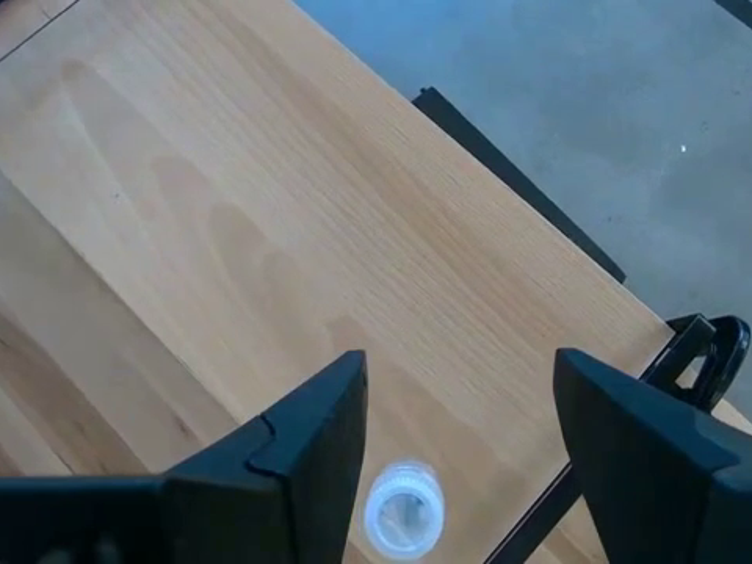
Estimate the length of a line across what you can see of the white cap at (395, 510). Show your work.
Actual size ≈ 3.1 cm
Edges: (365, 510), (442, 510)
Apparent size = 442 − 365 = 77 px
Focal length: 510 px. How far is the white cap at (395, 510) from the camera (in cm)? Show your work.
Depth = focal length × actual size ÷ apparent size = 510 × 3.1 ÷ 77 = 20.5 cm
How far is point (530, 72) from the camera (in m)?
1.39
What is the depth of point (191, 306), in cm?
27.6
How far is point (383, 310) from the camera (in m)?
0.28
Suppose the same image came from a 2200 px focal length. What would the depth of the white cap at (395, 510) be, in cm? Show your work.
Depth = focal length × actual size ÷ apparent size = 2200 × 3.1 ÷ 77 = 88.6 cm
